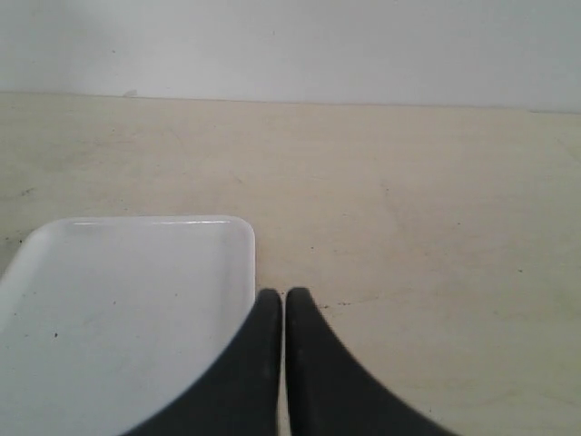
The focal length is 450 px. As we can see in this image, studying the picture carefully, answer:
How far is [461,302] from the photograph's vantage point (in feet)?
1.172

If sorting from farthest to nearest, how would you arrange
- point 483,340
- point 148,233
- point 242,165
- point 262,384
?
point 242,165 > point 148,233 > point 483,340 > point 262,384

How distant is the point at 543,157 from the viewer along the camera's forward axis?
549 mm

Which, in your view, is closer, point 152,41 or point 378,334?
point 378,334

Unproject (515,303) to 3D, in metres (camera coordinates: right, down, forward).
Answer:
(0.179, 0.083, 0.357)

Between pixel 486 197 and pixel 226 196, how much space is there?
0.899 feet

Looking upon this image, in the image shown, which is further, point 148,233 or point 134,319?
point 148,233

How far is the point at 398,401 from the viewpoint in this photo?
6.8cm

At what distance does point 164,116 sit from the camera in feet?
2.017

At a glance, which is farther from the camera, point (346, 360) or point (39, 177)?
point (39, 177)

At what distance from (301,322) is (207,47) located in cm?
57.8

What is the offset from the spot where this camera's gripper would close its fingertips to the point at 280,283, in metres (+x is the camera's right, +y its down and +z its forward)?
(-0.007, 0.038, 0.247)

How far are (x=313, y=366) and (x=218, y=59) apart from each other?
23.46 inches

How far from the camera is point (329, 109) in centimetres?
64.6

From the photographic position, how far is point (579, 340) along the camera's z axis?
330 millimetres

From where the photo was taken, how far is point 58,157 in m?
0.520

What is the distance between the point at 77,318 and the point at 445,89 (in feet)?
1.783

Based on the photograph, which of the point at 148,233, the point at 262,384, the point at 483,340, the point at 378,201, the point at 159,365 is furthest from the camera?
the point at 378,201

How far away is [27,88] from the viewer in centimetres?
66.0

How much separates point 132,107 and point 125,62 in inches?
2.47

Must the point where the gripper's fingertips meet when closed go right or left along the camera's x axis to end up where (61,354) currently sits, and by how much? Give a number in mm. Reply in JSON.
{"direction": "left", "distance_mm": 156}

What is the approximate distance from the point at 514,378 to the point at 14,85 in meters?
0.713

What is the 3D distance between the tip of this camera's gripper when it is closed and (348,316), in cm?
23.3

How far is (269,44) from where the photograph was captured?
1.987ft

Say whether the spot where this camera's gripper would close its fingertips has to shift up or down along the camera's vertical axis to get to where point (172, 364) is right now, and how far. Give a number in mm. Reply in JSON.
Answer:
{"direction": "down", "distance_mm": 81}

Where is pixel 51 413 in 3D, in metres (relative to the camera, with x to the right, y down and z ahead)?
(-0.145, 0.131, 0.276)

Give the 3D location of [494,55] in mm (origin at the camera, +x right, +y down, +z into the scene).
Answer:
(276, -192, 607)
